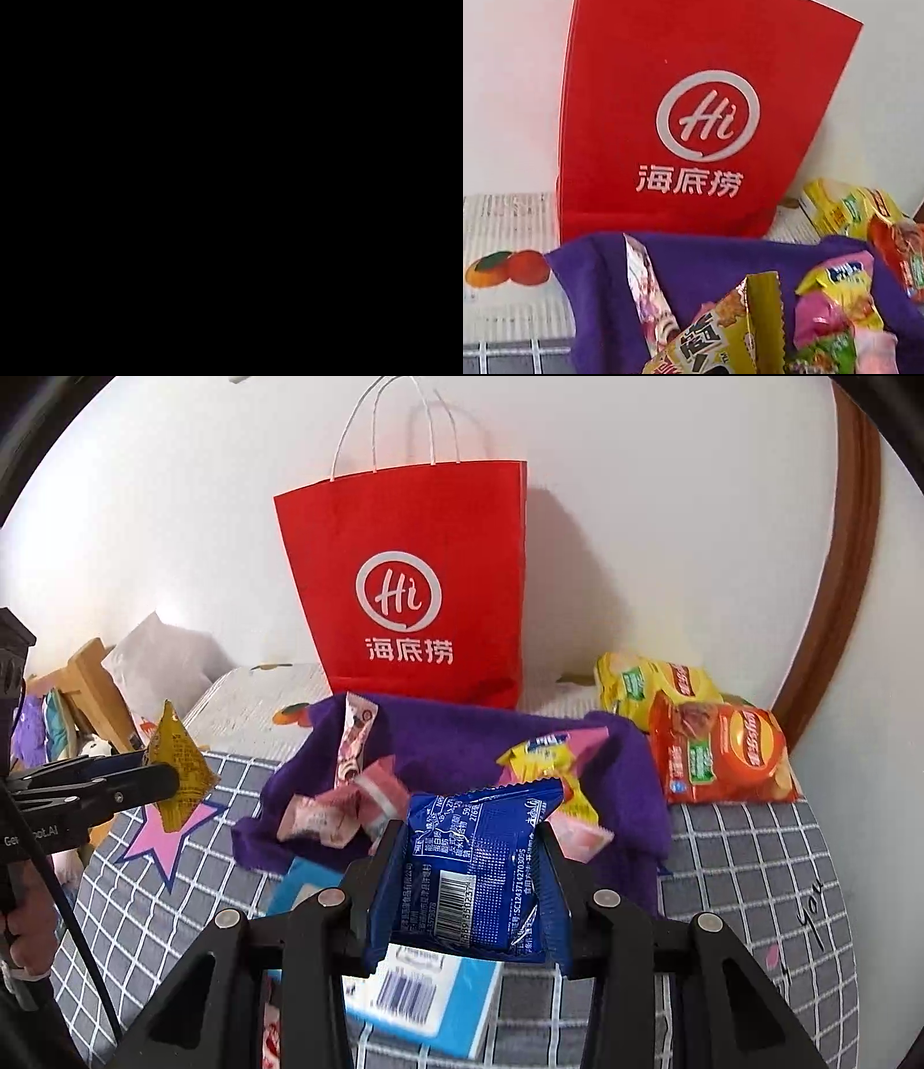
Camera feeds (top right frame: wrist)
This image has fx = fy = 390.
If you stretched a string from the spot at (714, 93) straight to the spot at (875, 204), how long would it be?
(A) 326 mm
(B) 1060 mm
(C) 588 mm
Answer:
(A) 326 mm
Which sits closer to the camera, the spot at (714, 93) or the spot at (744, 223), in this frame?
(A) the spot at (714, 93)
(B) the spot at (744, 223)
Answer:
(A) the spot at (714, 93)
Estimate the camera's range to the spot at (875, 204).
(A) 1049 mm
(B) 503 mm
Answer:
(B) 503 mm
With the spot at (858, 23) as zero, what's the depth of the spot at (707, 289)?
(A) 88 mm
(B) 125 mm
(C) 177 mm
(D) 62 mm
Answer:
(D) 62 mm
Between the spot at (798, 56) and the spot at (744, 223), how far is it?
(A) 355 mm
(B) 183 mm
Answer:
(B) 183 mm
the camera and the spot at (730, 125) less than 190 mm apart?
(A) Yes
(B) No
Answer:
(B) No
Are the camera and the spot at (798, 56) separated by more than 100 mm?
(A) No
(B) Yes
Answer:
(B) Yes
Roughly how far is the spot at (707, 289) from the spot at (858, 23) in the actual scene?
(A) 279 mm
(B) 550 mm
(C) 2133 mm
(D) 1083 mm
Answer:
(A) 279 mm
